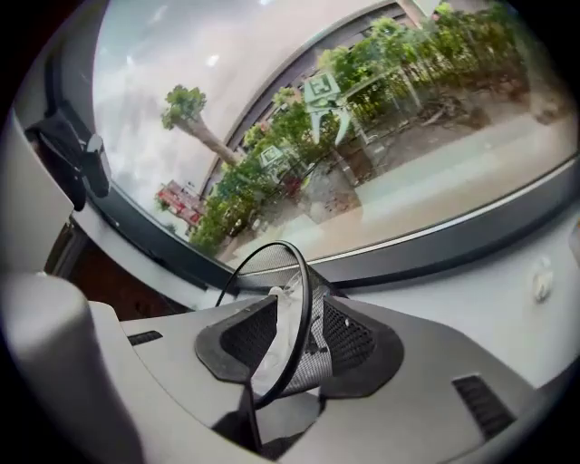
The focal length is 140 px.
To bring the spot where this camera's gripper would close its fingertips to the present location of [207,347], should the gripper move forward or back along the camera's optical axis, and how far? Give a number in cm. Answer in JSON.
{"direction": "back", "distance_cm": 6.7}

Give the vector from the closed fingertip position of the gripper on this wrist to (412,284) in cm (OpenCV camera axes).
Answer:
(27.3, 6.7, 13.2)

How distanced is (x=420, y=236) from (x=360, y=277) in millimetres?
170

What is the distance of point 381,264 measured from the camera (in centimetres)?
28.1

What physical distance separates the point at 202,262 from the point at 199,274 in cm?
6.1

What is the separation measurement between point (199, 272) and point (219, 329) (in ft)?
2.33

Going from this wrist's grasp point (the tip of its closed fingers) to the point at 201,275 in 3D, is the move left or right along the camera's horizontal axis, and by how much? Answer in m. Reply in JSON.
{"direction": "left", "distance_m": 0.456}

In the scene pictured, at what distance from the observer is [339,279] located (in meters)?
0.34

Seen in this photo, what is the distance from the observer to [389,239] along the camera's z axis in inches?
11.78

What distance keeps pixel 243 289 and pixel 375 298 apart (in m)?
0.62

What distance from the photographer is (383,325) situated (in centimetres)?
5.3

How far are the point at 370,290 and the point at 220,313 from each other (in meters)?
0.35

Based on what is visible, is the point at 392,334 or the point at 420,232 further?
the point at 420,232

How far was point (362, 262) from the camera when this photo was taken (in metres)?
0.32

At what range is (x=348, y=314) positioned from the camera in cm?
7.2

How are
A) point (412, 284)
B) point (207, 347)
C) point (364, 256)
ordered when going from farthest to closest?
point (364, 256) > point (412, 284) > point (207, 347)

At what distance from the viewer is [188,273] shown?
555 millimetres

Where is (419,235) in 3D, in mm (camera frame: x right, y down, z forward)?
(282, 10, 246)

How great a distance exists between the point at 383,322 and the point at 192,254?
76.7 centimetres

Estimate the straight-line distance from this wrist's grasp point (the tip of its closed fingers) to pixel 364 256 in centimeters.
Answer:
29.2

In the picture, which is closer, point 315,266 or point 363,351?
point 363,351

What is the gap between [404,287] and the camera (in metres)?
0.25

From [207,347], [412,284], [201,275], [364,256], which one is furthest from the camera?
[201,275]

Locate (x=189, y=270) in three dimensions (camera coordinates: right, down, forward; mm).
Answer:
(-509, 194, 561)

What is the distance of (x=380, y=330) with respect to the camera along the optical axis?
0.05 metres

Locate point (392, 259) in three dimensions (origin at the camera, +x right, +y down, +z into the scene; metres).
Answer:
(0.223, 0.065, 0.267)
